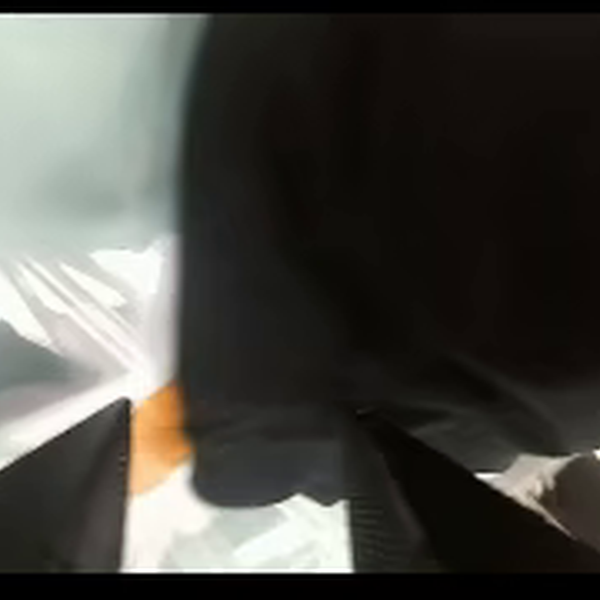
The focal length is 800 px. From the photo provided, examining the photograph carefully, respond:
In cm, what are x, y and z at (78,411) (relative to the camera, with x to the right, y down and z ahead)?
(-4.8, 2.4, 17.2)

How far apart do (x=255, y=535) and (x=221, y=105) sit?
0.555 ft

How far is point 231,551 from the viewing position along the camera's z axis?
269mm

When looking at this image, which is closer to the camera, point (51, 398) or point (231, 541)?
point (51, 398)

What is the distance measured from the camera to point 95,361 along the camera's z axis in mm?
167

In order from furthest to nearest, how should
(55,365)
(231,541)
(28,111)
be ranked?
(231,541) > (55,365) > (28,111)

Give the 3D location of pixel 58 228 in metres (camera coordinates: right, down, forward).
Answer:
(-0.044, -0.013, 0.143)

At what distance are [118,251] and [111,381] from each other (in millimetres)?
33

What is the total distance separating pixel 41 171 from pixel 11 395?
0.152 feet

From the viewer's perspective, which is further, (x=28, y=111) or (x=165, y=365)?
(x=165, y=365)

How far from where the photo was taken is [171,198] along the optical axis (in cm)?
16.0

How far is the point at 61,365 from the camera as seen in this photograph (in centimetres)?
16.1

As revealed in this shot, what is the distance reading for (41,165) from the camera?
136mm

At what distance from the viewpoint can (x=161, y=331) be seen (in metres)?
0.18

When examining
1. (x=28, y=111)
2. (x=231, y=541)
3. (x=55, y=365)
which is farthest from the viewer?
(x=231, y=541)

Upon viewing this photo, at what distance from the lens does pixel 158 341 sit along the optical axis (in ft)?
0.59

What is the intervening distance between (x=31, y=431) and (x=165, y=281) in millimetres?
42

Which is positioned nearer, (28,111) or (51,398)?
(28,111)

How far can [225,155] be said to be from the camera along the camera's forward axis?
0.524 feet

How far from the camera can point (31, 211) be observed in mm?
139

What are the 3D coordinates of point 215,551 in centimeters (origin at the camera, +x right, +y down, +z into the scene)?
(-2.8, 8.2, 25.9)
